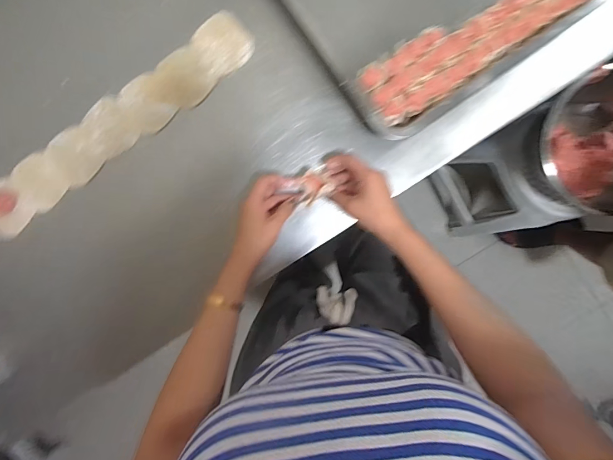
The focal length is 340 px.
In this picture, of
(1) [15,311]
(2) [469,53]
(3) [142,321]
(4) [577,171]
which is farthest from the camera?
(4) [577,171]

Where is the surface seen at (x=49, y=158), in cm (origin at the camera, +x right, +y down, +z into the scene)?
(-39.8, -11.0, 48.9)

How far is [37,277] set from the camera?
0.52 m

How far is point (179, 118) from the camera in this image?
1.619ft

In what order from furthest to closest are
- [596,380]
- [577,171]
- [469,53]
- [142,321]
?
[596,380], [577,171], [142,321], [469,53]

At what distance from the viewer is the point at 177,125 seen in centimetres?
49.9

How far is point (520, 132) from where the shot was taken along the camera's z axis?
0.84 meters

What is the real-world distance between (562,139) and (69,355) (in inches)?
42.88

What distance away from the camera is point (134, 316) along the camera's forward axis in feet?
2.08

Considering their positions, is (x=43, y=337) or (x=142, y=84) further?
(x=43, y=337)

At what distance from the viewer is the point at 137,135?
0.49 m

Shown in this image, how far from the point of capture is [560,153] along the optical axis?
0.80 meters

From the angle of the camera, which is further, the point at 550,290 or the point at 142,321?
the point at 550,290

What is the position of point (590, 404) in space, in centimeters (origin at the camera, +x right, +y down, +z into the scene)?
(99.3, 61.0, 133.0)

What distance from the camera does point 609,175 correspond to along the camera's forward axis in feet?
2.49

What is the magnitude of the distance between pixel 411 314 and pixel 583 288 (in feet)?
3.84

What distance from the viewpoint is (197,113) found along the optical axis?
0.50 metres

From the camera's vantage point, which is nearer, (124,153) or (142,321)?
(124,153)

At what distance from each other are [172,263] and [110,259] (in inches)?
4.39

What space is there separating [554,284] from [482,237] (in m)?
0.35

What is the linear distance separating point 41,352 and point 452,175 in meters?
1.20

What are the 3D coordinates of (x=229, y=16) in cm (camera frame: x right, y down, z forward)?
(-11.6, -31.4, 47.7)

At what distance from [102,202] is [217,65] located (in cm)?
29.1
